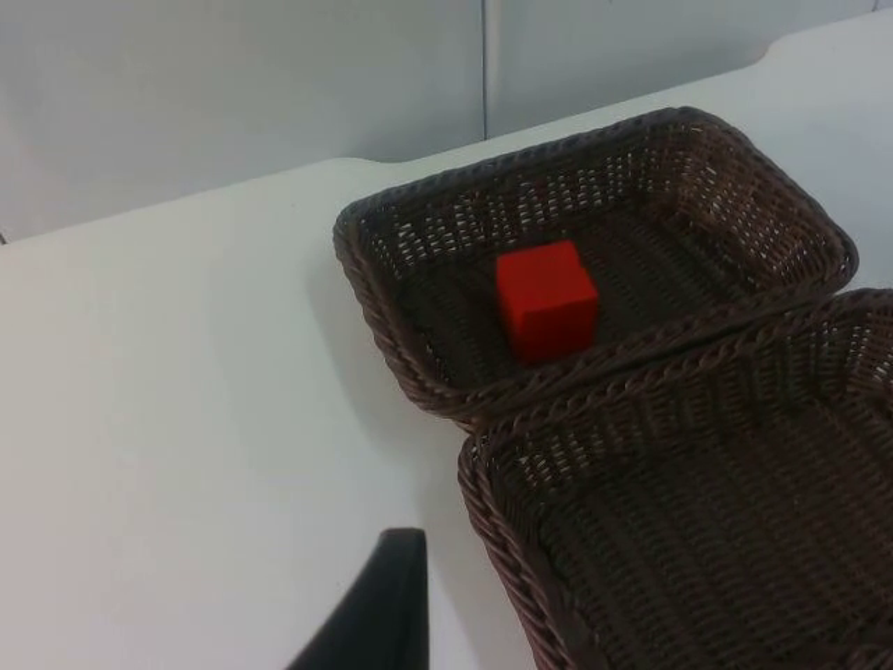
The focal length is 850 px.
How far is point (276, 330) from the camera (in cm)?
58.9
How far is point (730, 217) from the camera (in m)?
0.595
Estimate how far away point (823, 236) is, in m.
0.531
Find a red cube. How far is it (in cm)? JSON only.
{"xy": [547, 292], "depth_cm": 50.9}
